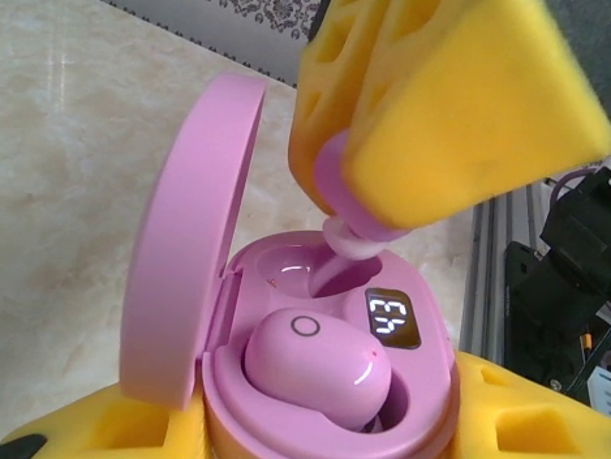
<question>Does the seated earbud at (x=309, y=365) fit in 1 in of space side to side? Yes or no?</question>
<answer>yes</answer>
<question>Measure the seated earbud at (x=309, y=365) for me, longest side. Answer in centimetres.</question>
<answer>2.0 cm</answer>
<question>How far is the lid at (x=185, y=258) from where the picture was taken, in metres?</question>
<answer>0.057 m</answer>
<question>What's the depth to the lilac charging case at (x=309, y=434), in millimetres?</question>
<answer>64 mm</answer>
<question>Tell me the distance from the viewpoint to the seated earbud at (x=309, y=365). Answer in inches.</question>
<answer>2.7 in</answer>
